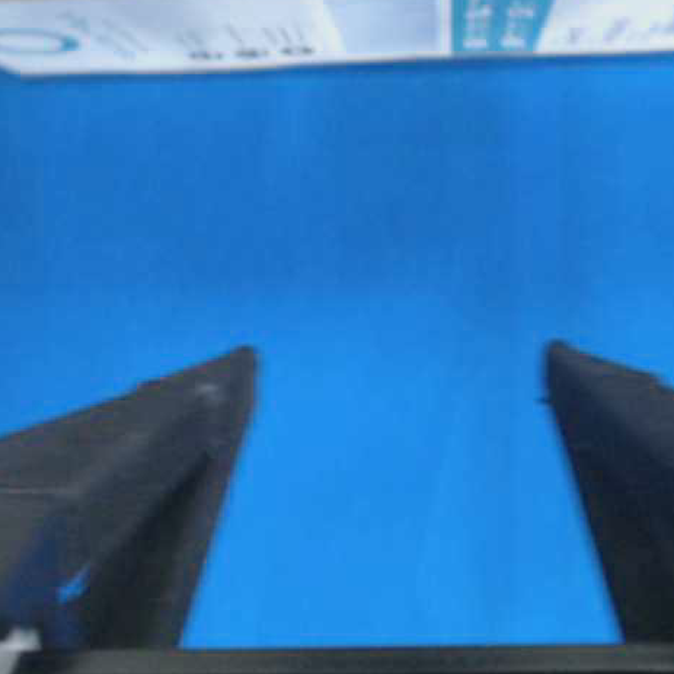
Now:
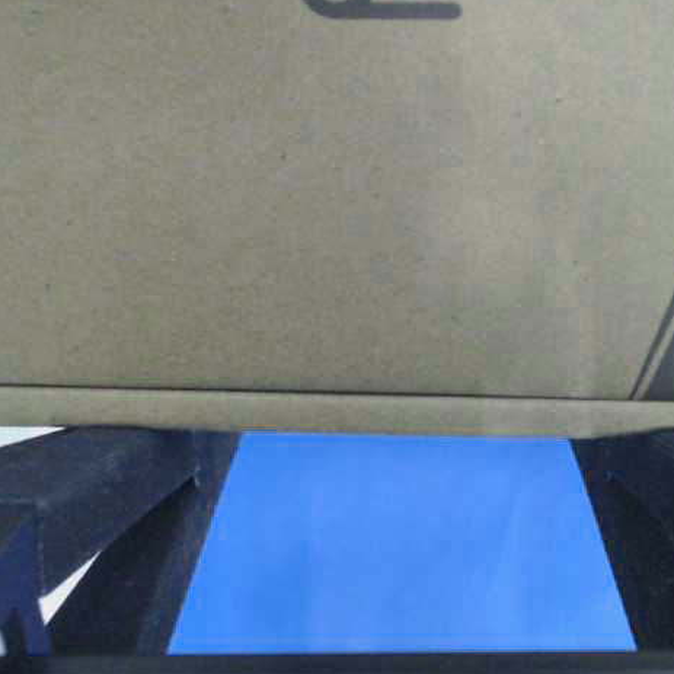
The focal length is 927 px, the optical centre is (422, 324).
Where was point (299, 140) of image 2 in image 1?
out of view
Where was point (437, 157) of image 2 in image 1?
out of view
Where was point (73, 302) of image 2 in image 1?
out of view
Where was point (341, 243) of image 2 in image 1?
out of view
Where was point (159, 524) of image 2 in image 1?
on the gripper
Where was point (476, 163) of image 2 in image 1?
out of view
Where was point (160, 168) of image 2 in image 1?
out of view
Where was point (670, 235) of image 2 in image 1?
out of view
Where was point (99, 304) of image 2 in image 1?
out of view
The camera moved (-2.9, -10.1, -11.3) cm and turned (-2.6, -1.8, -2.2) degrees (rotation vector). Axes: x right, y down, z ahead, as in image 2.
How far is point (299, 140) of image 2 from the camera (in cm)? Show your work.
In image 1: out of view, so can't triangulate
Estimated depth: about 10.5 cm
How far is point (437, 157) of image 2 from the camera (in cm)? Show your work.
In image 1: out of view, so can't triangulate
Estimated depth: about 10.5 cm
